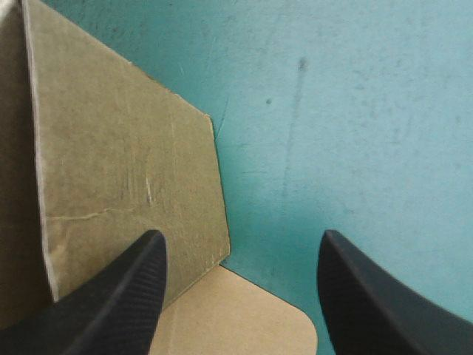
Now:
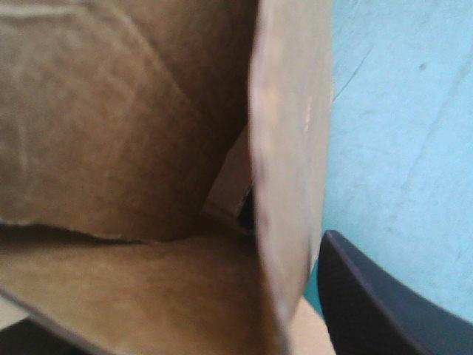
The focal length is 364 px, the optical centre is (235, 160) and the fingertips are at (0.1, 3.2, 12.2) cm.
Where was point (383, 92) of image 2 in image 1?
[248, 128]
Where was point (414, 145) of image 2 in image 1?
[281, 160]
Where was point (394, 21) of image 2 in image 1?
[238, 72]
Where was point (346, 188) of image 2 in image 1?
[243, 207]
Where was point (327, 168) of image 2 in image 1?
[224, 198]
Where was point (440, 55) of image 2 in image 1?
[278, 90]
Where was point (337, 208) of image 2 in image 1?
[241, 223]
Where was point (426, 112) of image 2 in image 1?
[281, 134]
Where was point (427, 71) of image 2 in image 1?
[273, 104]
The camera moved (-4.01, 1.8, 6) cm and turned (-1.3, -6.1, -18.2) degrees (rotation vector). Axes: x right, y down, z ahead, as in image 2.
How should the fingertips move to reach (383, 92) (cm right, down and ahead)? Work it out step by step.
Match in image 1: (248, 128)
Lens distortion: small
With the camera's turn undone = (248, 128) rotated by (1.3, 6.1, 18.2) degrees = (297, 131)
Parallax in x = 297 - 383 = -86 px
Pixels from centre = 297 - 235 = 62 px
Depth = (focal length · move right - pixels from centre · move ahead) / parallax = (364 · (-4.01) - 62 · 6) / (-86) = (-1459.64 - 372) / (-86) = -1831.64 / (-86) = 21.3 cm
Right of the camera = (x - centre x) · depth / focal length = (383 - 235) · 21.3 / 364 = 8.7 cm
Down from the camera = (y - centre y) · depth / focal length = (92 - 160) · 21.3 / 364 = -4.0 cm
Offset = (right, down, depth) - fingertips = (8.7, -4.0, 21.3) - (0.1, 3.2, 12.2) = (8.6, -7.2, 9.1) cm
If I closed now, would that point be between the fingertips? no
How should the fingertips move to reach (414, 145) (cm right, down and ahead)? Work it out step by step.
Match in image 1: (281, 160)
Lens distortion: small
With the camera's turn undone = (281, 160) rotated by (1.3, 6.1, 18.2) degrees = (319, 173)
Parallax in x = 319 - 414 = -95 px
Pixels from centre = 319 - 235 = 84 px
Depth = (focal length · move right - pixels from centre · move ahead) / parallax = (364 · (-4.01) - 84 · 6) / (-95) = (-1459.64 - 504) / (-95) = -1963.64 / (-95) = 20.7 cm
Right of the camera = (x - centre x) · depth / focal length = (414 - 235) · 20.7 / 364 = 10.2 cm
Down from the camera = (y - centre y) · depth / focal length = (145 - 160) · 20.7 / 364 = -0.9 cm
Offset = (right, down, depth) - fingertips = (10.2, -0.9, 20.7) - (0.1, 3.2, 12.2) = (10.1, -4.1, 8.5) cm
If I closed now, would that point be between the fingertips? no
